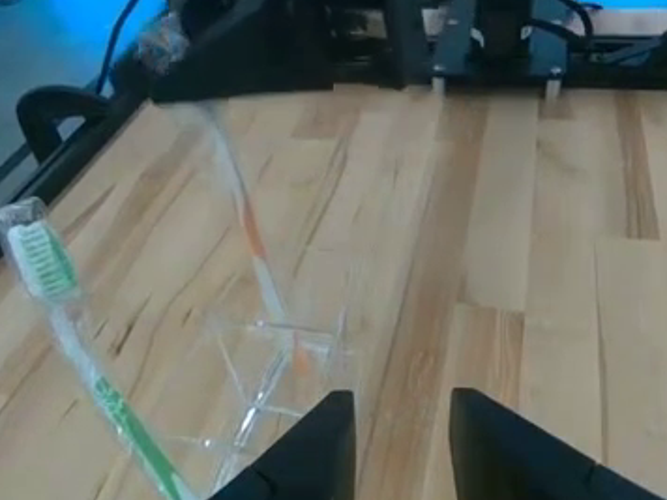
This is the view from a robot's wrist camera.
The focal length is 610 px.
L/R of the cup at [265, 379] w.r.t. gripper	Left.
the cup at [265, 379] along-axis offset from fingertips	0.233 m.
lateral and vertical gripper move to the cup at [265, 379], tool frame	0.064 m left, 0.115 m down.
